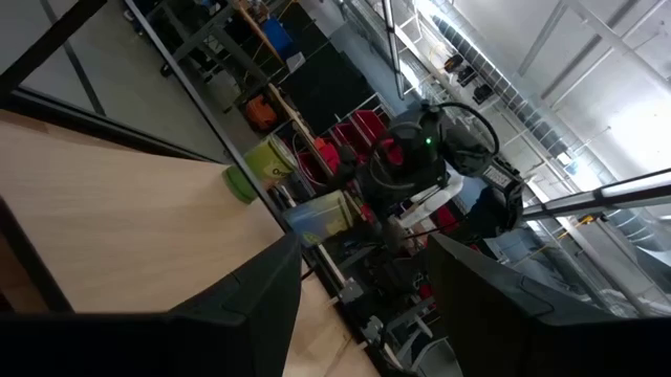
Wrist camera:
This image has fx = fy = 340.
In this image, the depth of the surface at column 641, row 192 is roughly 226 cm.
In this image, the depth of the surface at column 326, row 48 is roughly 373 cm.
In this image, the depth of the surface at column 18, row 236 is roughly 20 cm.
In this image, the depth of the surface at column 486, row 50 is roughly 349 cm.
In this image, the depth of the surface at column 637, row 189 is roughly 227 cm.
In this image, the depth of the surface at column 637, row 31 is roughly 223 cm.
